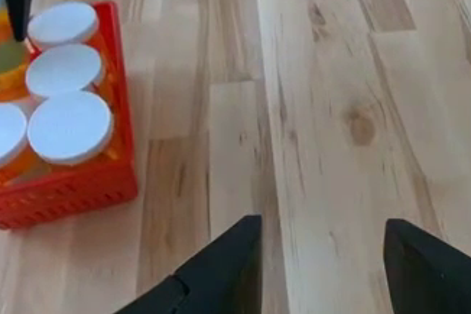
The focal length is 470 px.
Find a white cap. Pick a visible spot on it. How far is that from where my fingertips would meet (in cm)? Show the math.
Where the fingertips would meet: pixel (331, 244), depth ~ 11.0 cm
White cap: pixel (71, 126), depth ~ 25.6 cm
Ahead = object depth - fingertip depth = 25.6 - 11.0 = 14.6 cm
Right of the fingertips ~ -12.9 cm
Down from the fingertips ~ -3.9 cm
Distance = sqrt(ahead**2 + right**2 + down**2) = sqrt(14.6**2 + (-12.9)**2 + (-3.9)**2) = 19.9 cm
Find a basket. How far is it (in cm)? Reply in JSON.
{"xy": [61, 194], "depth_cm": 26.9}
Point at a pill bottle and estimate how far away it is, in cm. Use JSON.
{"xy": [68, 70], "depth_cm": 28.3}
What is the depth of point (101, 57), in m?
0.29
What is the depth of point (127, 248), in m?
0.29
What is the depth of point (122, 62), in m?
0.31
